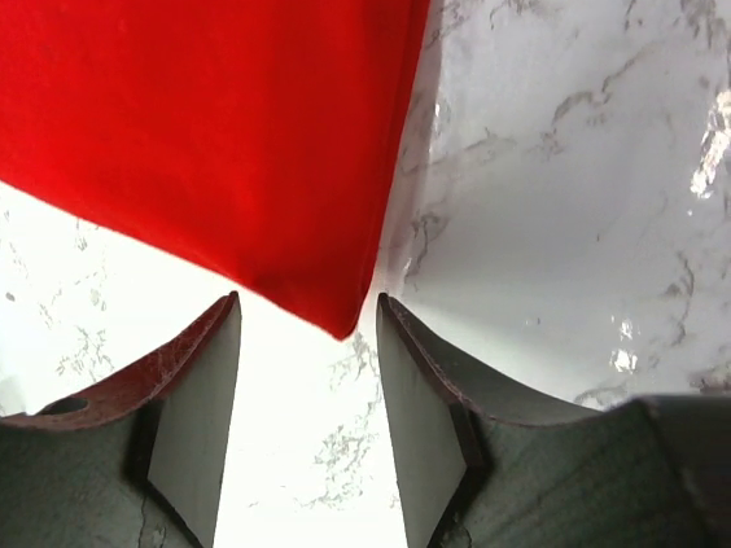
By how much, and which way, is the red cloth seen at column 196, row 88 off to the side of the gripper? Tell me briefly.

Approximately 32 millimetres to the left.

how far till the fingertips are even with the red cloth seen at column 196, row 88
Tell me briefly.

49 millimetres more.

